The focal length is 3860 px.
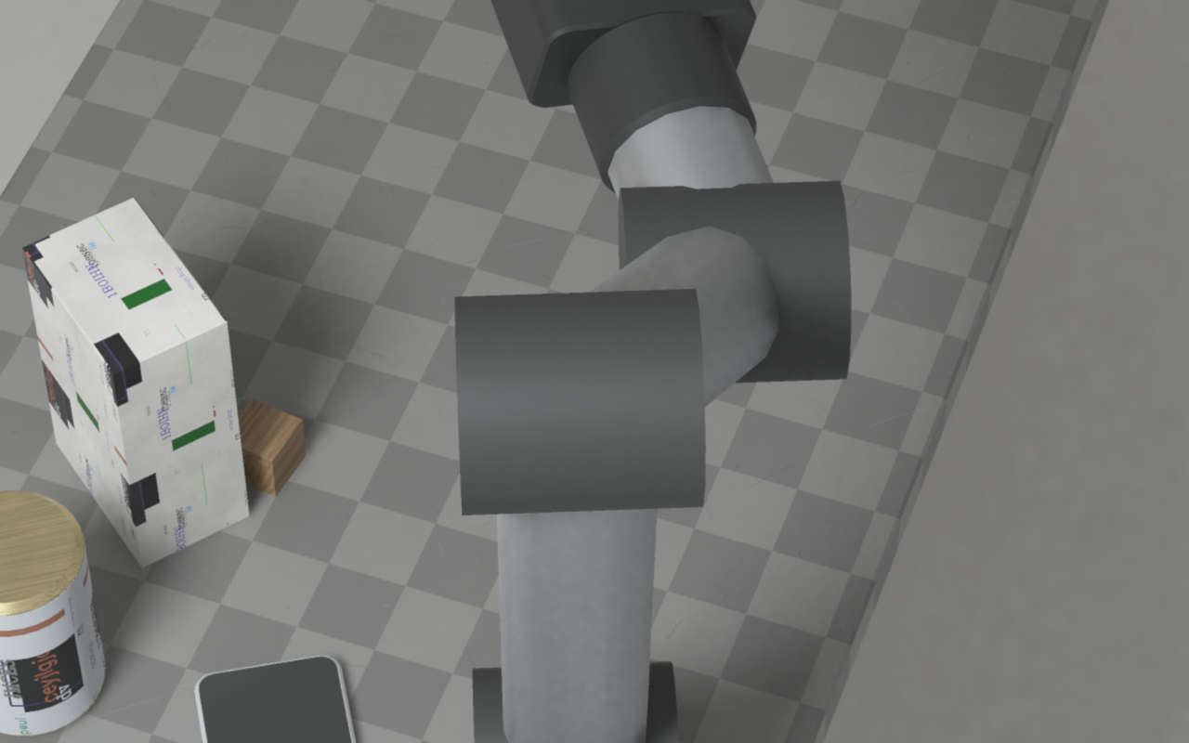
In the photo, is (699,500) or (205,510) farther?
(205,510)

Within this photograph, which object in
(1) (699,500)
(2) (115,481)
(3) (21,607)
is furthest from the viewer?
(2) (115,481)

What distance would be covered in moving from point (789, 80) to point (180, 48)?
1.133ft

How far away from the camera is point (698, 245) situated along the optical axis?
5.150 feet

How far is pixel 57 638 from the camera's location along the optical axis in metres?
1.843

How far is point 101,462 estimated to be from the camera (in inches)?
76.36

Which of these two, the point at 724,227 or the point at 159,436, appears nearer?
the point at 724,227

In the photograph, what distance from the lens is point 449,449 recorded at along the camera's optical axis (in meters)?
2.011

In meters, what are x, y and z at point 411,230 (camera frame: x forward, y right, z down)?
(2.106, -0.100, -0.077)

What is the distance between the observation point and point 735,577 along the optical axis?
1959 millimetres

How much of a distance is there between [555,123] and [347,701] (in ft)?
1.330

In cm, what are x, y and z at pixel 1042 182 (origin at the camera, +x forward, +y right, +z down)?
(312.6, 36.3, -15.3)

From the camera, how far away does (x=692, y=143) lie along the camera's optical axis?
1.627 meters

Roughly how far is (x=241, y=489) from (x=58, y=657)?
15.4cm

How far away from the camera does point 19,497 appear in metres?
1.853

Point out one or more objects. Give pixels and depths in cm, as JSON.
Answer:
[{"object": "block", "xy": [269, 446], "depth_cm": 197.3}]

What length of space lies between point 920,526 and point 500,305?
1479 mm

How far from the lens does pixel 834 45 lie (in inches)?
86.41
